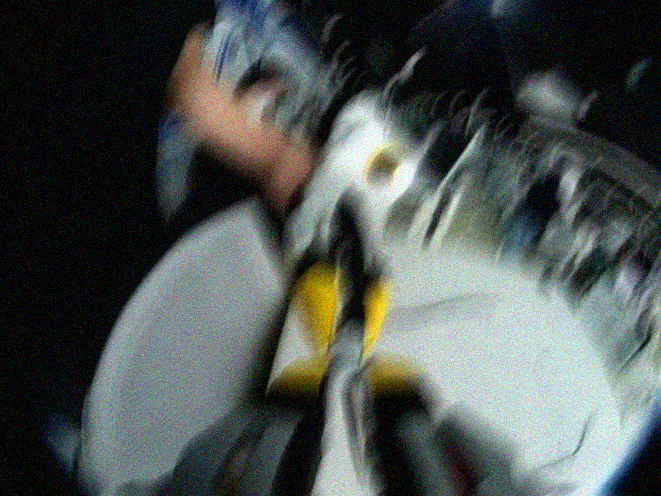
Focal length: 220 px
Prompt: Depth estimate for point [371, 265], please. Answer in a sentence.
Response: It's about 16.4 cm away.

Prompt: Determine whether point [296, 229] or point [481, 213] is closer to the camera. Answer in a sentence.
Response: The closer one is point [296, 229].

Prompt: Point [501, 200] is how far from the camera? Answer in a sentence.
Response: Point [501, 200] sits about 334.8 cm away.

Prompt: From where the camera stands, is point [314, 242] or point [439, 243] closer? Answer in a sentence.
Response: Point [314, 242] is closer to the camera.

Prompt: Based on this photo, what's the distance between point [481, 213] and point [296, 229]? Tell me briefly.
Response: Estimated: 478.2 cm.

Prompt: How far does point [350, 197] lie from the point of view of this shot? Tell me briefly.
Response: 18.5 cm, roughly.

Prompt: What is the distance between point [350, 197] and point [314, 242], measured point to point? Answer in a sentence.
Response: I'd say 6.3 cm.

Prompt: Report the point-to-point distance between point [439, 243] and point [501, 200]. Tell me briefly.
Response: Just about 404.9 cm.

